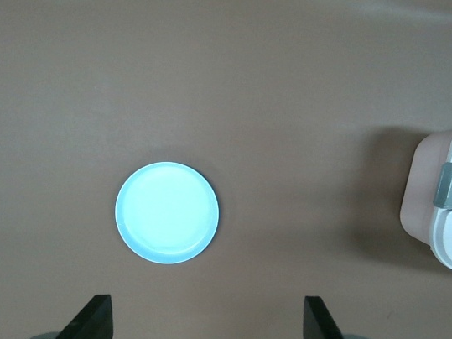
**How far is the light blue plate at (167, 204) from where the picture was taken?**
0.597 m

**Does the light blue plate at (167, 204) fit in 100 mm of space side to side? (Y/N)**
N

